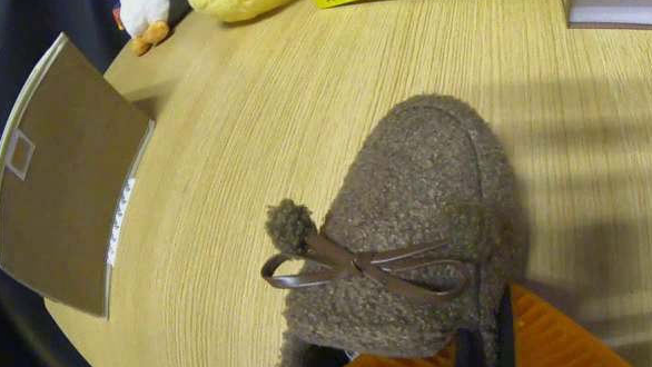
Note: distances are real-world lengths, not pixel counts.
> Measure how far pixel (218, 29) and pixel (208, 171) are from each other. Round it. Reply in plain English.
It's about 11 inches.
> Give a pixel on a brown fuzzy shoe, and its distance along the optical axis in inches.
(415, 228), 5 inches
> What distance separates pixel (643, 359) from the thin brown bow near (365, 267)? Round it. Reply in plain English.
Approximately 5 inches.
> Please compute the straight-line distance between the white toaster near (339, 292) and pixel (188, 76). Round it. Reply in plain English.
No white toaster in view, so I can't say.
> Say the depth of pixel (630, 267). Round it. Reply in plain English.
Estimated at 5 inches.
